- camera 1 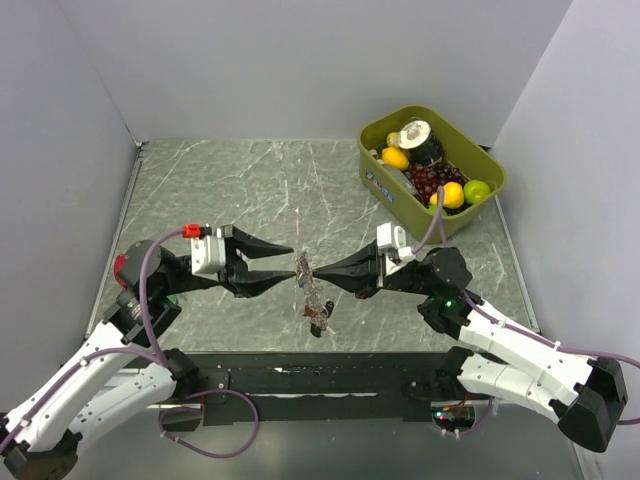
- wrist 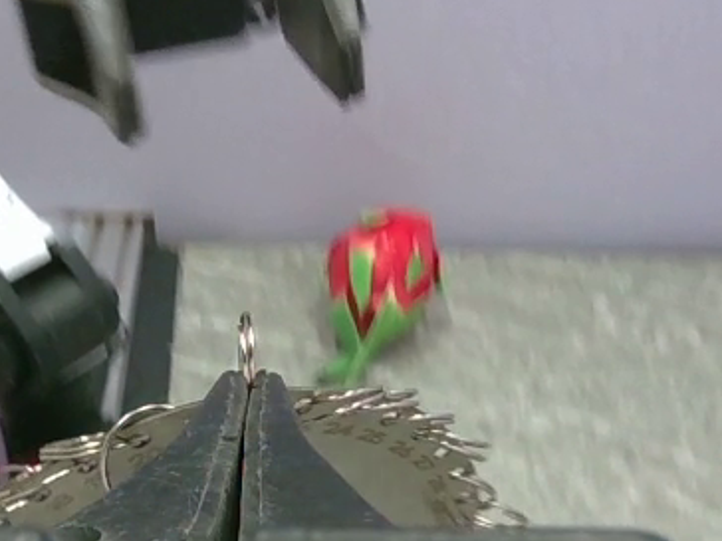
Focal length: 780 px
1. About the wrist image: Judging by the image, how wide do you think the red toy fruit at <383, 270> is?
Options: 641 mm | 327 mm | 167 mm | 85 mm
85 mm
